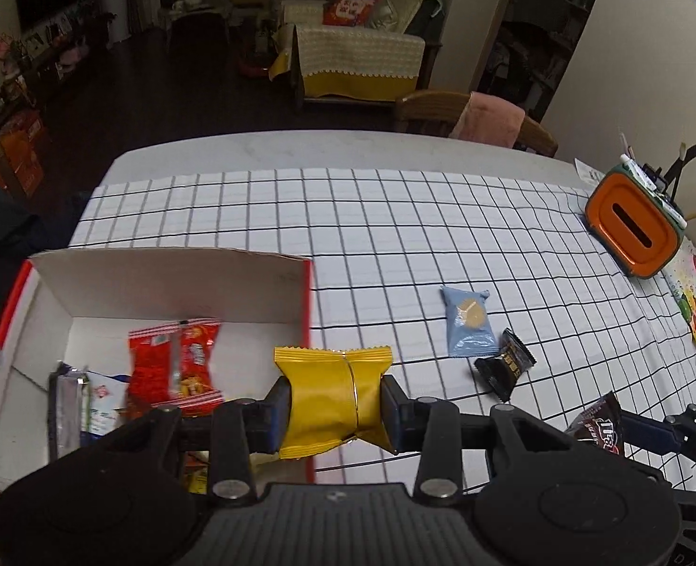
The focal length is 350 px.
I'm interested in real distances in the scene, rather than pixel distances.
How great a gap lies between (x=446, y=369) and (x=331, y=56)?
1805mm

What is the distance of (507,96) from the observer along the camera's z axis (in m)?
2.749

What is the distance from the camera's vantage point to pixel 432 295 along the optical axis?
41.3 centimetres

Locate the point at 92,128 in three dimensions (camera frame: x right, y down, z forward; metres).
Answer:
(-1.618, -1.021, 1.687)

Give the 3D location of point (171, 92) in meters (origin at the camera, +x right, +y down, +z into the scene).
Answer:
(-1.197, -1.339, 1.984)

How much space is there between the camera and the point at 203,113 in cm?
182.5

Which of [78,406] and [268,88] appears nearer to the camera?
[78,406]

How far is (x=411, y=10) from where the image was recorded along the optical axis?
5.066 ft

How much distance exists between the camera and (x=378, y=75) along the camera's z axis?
172.9 cm

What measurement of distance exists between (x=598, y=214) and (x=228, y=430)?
0.687 meters

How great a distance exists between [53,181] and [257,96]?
1345 mm

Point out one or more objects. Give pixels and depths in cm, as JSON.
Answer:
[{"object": "red snack bag", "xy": [178, 364], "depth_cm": 28.3}, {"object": "yellow packet", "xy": [335, 401], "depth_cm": 12.9}, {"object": "red box", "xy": [169, 287], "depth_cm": 30.1}]

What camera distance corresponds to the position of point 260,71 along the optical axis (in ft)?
6.894

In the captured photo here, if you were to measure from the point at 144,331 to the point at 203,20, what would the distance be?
337.2 centimetres

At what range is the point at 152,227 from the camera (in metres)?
0.411

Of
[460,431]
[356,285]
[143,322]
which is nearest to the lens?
[460,431]

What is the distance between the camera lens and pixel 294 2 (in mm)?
1911
